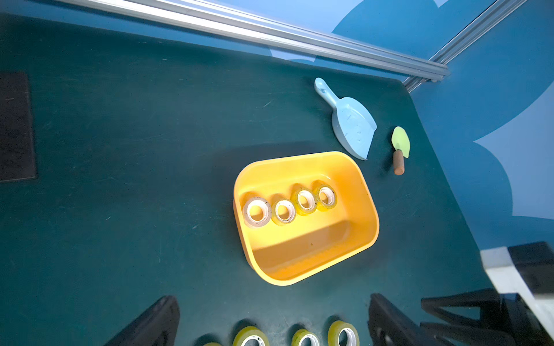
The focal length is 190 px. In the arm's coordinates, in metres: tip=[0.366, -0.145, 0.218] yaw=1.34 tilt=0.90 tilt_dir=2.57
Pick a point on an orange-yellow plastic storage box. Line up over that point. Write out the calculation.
Orange-yellow plastic storage box: at (289, 251)
Spot straight below the gripper: (217, 273)
Gap right in the picture ≈ 0.112 m
Gap up in the picture ≈ 0.028 m
Picture right, in the arm's axes = (cos(yaw), sin(yaw)) = (cos(1.34), sin(1.34)) = (0.229, 0.973)
Picture up, in the arm's axes = (-sin(yaw), cos(yaw)) = (-0.973, 0.229)
Move = gap right × picture right + gap up × picture up = 0.112 × (0.229, 0.973) + 0.028 × (-0.973, 0.229) = (-0.002, 0.115) m
Goal = tip + move = (0.366, -0.145) + (-0.002, 0.115) = (0.364, -0.030) m
Length of the move = √((-0.002)² + 0.115²) = 0.115 m
Lined up before moving (within 0.02 m)? 0.115 ≥ 0.02, so no
